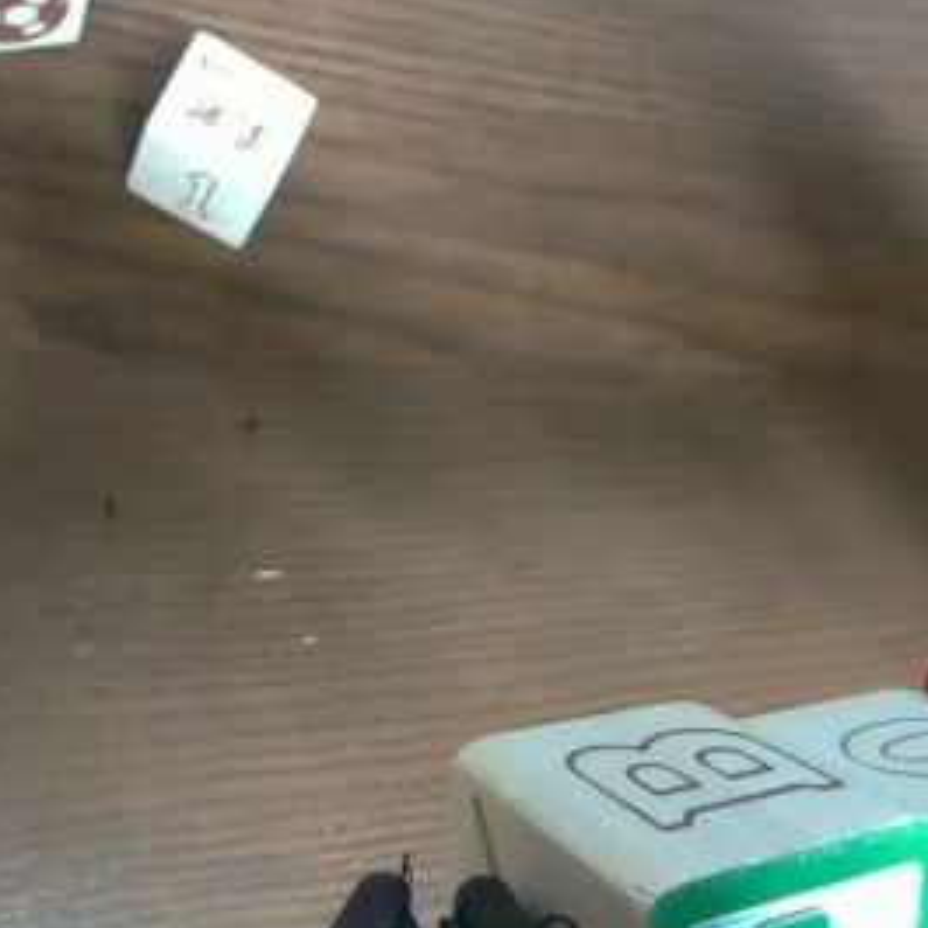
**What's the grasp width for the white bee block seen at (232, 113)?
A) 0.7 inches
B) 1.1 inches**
B

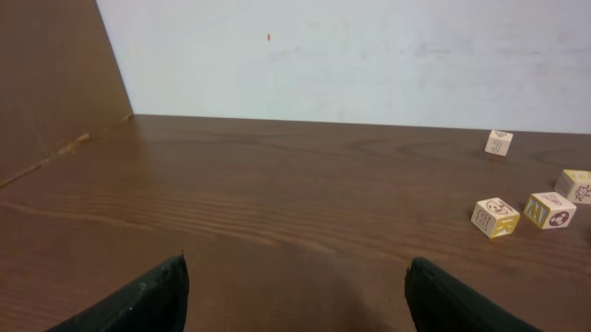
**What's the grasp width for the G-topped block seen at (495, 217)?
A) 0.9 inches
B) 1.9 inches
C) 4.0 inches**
B

